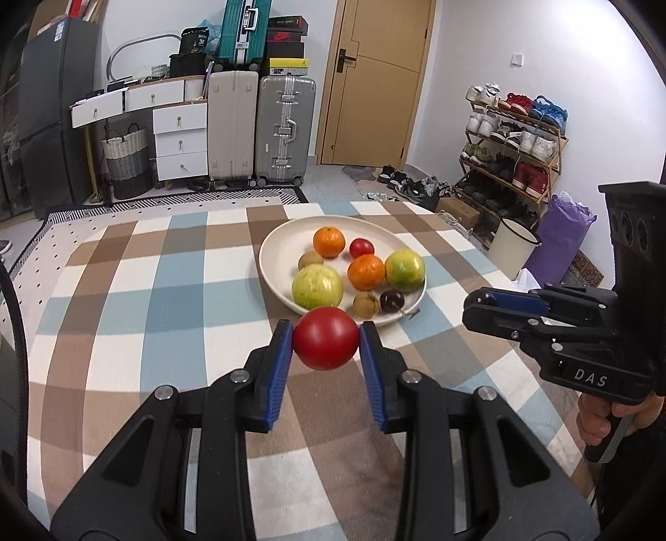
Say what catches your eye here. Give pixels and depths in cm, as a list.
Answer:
- woven basket [127, 162]: 116.5 cm
- white plate [275, 246]: 31.4 cm
- checked tablecloth [167, 291]: 24.8 cm
- small red tomato [361, 248]: 32.1 cm
- shoe rack [512, 142]: 103.6 cm
- white bin [512, 246]: 100.1 cm

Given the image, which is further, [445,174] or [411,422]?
[445,174]

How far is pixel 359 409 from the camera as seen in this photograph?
7.16 inches

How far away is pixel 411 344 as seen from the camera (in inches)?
9.52

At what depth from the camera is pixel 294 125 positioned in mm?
1400

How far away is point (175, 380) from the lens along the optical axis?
0.567 feet

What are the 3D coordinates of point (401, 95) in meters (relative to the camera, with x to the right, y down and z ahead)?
(0.692, -1.522, 1.928)

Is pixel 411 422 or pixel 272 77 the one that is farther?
pixel 272 77

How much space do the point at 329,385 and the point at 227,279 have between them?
16.4 centimetres

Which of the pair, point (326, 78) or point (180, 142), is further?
point (326, 78)

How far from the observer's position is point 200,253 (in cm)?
30.9

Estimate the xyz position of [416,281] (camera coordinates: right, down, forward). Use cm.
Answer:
(9.8, 2.3, 26.6)

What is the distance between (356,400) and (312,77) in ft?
7.035

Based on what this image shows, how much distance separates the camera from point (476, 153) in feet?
4.381

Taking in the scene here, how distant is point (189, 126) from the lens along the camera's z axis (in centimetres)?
120.8

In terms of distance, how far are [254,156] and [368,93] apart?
1.184 meters

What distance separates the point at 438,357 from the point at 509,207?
1495 mm

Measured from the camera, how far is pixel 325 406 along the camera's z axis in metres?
0.181
